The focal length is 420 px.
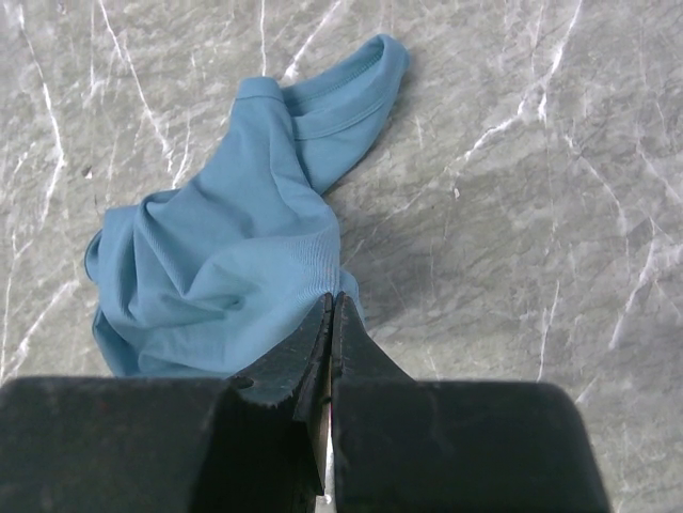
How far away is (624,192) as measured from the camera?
0.301 m

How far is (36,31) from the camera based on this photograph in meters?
0.464

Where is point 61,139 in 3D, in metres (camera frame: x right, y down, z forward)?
(-0.306, -0.122, 0.439)

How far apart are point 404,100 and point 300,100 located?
0.089 meters

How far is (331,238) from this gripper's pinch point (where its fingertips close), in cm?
8.8

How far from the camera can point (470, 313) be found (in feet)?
1.047

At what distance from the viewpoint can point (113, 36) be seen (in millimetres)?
436

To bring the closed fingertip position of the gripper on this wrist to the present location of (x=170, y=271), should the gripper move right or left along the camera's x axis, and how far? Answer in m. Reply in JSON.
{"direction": "left", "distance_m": 0.130}

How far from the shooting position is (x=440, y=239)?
1.084ft

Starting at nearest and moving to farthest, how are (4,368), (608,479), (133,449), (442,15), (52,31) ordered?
(133,449) → (608,479) → (442,15) → (4,368) → (52,31)

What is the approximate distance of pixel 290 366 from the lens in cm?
8.4

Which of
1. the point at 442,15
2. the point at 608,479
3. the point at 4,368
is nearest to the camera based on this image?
the point at 608,479

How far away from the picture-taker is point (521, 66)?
0.329 m

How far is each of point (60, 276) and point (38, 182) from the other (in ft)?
0.352

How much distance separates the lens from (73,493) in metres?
0.029

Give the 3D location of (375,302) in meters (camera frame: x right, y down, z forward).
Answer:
(0.020, 0.039, 0.338)

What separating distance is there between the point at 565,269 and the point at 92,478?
0.328 meters

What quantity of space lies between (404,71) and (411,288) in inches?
6.89

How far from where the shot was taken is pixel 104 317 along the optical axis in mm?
365

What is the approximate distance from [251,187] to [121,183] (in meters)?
0.162

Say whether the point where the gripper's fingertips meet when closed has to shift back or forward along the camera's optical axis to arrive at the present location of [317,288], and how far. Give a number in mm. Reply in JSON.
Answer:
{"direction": "forward", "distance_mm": 80}

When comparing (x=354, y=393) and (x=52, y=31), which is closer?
(x=354, y=393)

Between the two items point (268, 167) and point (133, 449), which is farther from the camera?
point (268, 167)

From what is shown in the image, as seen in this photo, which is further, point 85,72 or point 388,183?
point 85,72

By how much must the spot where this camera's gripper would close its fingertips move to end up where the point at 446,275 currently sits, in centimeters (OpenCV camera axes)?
(8.0, -0.3, 17.7)

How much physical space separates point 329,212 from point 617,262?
214mm

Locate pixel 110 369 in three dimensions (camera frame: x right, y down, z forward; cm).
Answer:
(-21.5, 10.3, 37.3)
